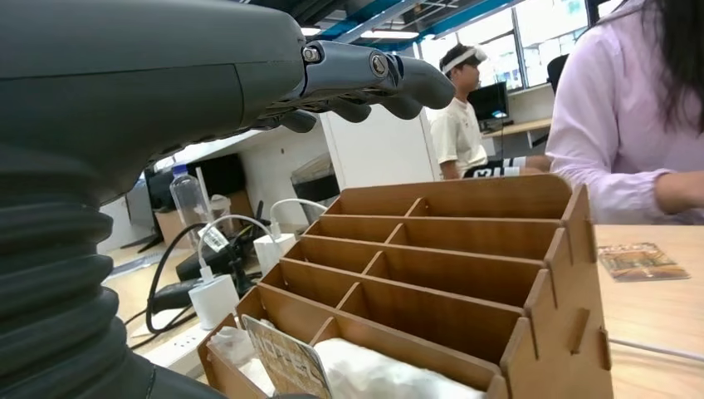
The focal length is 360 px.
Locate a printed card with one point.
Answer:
(287, 361)

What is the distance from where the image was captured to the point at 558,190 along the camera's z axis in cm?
18.0
